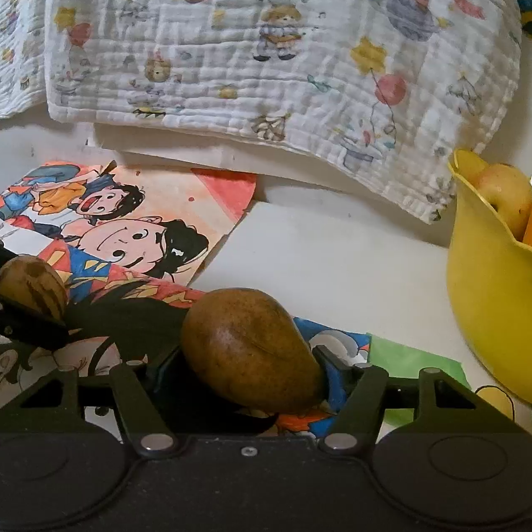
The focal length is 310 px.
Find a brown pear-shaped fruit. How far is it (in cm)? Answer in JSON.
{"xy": [242, 343], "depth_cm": 10.9}
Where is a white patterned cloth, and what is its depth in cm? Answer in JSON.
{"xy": [370, 81], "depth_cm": 19.1}
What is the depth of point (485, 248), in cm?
12.7
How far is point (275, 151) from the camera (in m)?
0.273
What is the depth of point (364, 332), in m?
0.184
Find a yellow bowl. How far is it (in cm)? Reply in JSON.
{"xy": [514, 304], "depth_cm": 11.1}
